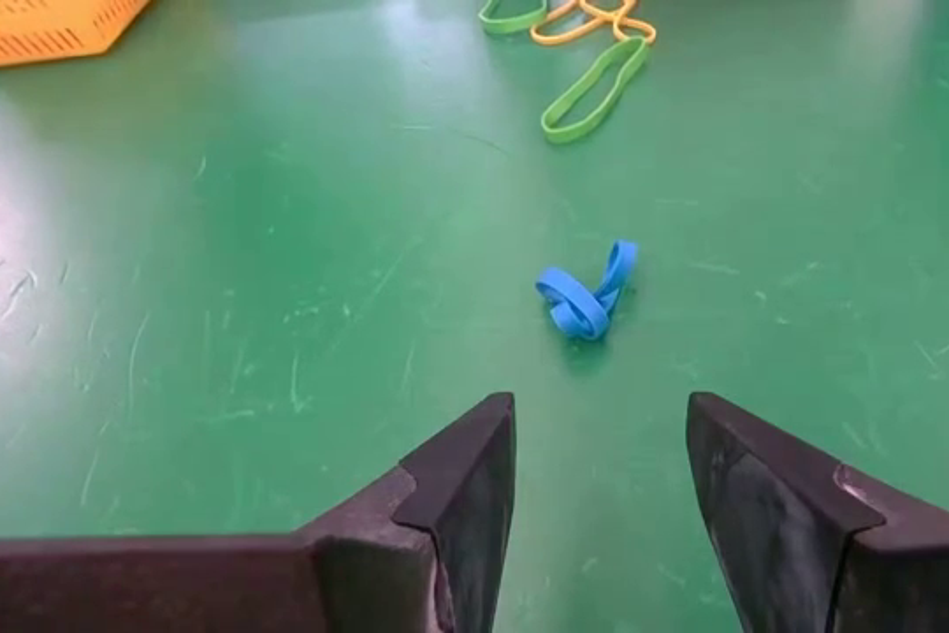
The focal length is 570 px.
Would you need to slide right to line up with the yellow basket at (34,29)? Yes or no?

no

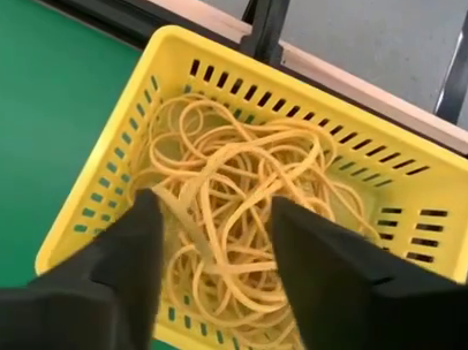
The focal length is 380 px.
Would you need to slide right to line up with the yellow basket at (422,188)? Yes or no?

yes

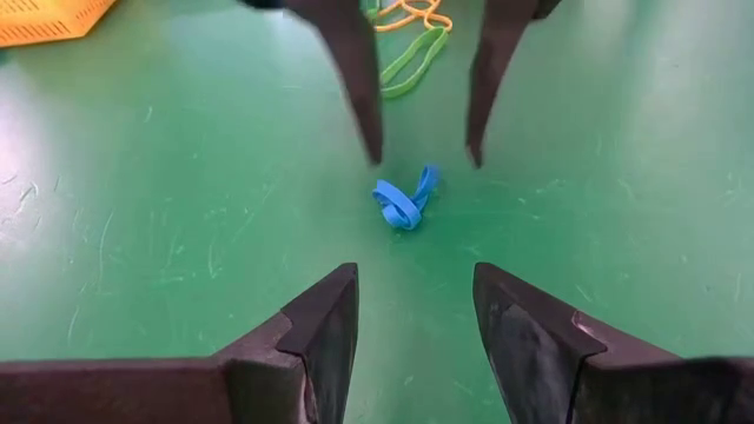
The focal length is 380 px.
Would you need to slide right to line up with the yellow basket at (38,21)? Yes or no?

no

